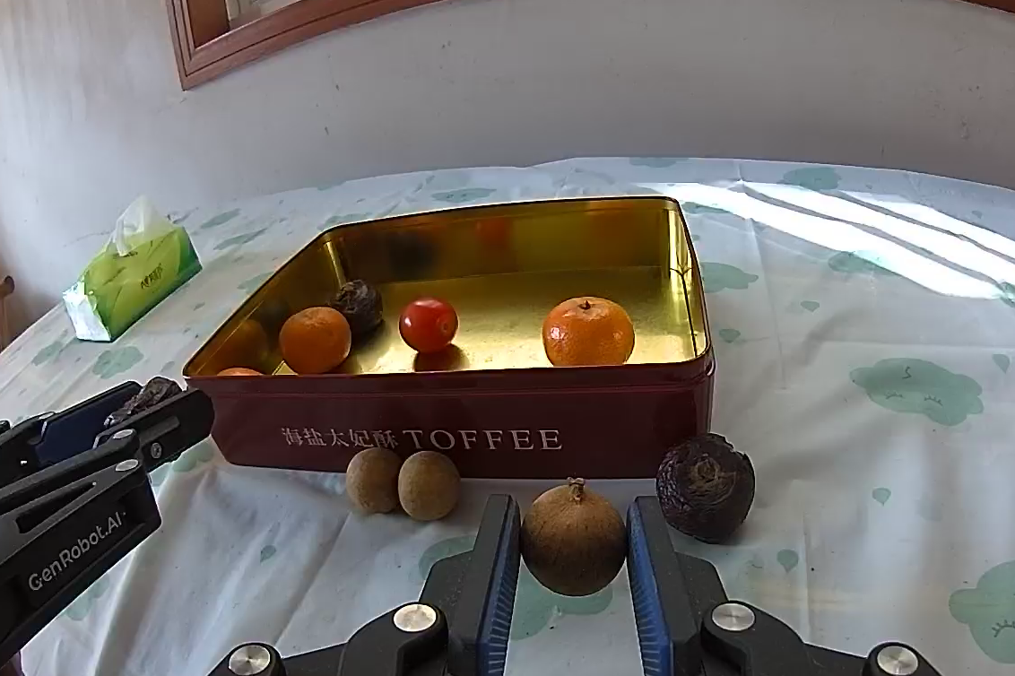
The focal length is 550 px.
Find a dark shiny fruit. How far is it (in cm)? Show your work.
Location: (702, 481)
Edges: (661, 463), (750, 508)
Span in pixels = √((750 − 661)² + (508 − 463)²) = 100 px
True span ≈ 3.4 cm
Distance = focal length × true span / span in pixels = 550 × 3.4 / 100 = 18.7 cm
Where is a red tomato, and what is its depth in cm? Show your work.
Location: (429, 323)
Edges: (428, 298), (428, 352)
Span in pixels = 352 − 298 = 54 px
True span ≈ 2.9 cm
Distance = focal length × true span / span in pixels = 550 × 2.9 / 54 = 29.5 cm
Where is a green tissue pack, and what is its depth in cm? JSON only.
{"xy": [144, 262], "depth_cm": 39.7}
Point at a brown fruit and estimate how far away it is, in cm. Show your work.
Location: (573, 533)
Edges: (531, 506), (615, 575)
Span in pixels = √((615 − 531)² + (575 − 506)²) = 109 px
True span ≈ 2.4 cm
Distance = focal length × true span / span in pixels = 550 × 2.4 / 109 = 12.1 cm
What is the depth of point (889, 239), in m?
0.361
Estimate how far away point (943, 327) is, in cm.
26.3
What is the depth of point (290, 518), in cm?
20.1
